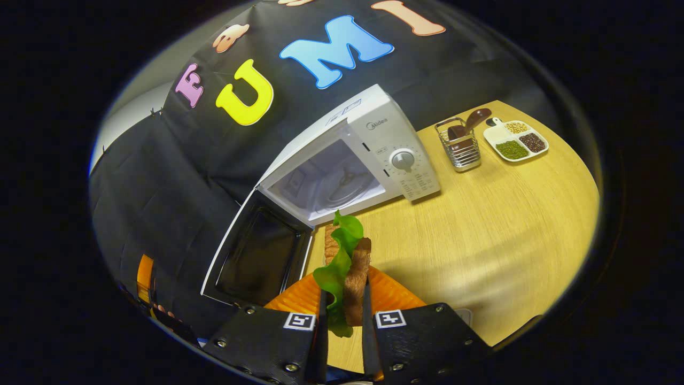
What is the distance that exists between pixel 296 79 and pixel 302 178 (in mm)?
435

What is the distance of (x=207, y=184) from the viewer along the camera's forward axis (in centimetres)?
100.8

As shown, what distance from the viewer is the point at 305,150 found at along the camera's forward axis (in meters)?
0.308

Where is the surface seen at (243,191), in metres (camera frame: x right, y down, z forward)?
(-0.623, -0.033, 0.947)

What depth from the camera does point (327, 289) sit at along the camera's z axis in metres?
0.100

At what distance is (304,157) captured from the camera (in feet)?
1.058

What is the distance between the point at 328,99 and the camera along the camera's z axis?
536mm

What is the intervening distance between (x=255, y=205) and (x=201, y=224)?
873 mm

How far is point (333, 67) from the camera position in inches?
17.21

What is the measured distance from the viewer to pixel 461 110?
17.70 inches

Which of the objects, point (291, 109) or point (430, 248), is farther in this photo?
point (291, 109)

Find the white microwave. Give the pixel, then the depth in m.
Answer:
[385, 133], 0.252 m

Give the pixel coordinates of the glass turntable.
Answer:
[334,184]

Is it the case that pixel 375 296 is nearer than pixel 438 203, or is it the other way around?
pixel 375 296

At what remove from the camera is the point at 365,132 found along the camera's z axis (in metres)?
0.256

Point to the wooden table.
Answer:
[497,236]

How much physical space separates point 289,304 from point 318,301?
0.018 metres

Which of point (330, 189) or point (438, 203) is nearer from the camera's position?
point (438, 203)

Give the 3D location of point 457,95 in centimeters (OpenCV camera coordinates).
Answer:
(41.6, -41.3, 41.2)

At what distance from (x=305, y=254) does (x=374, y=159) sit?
32.9 cm
